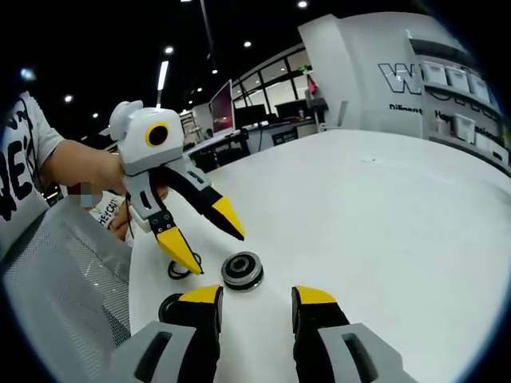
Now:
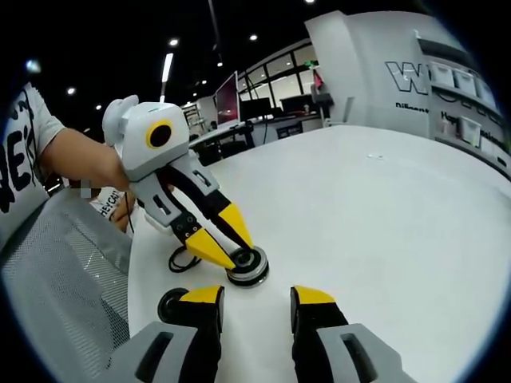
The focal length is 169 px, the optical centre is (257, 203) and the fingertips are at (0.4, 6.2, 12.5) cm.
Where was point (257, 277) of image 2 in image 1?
[252, 281]
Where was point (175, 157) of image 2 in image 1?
[170, 159]
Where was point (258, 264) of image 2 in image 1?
[252, 269]
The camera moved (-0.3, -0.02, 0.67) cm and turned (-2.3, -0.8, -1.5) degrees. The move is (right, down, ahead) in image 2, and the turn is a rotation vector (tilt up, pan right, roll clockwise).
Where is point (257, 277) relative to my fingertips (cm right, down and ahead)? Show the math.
Match in image 1: (252, 281)
Lens distortion: small
Corrected for the turn = (252, 281) rotated by (2.3, 0.8, 1.5) degrees = (253, 273)
Disparity in x = 253 - 257 = -4 px, too small to triangulate
Estimated depth: about 14.3 cm
Right of the camera: about -0.1 cm
Down from the camera: about 6.7 cm
From the fingertips = (right, down, depth) - fingertips = (-0.1, 6.7, 14.3) - (0.4, 6.2, 12.5) = (-0.5, 0.5, 1.8) cm
Between the fingers? no
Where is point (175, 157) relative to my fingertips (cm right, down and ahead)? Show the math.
Match in image 1: (170, 159)
Lens distortion: too large to triangulate
Estimated depth: about 16.6 cm
Right of the camera: about -9.2 cm
Down from the camera: about -5.1 cm
From the fingertips = (right, down, depth) - fingertips = (-9.2, -5.1, 16.6) - (0.4, 6.2, 12.5) = (-9.6, -11.3, 4.1) cm
Between the fingers? no
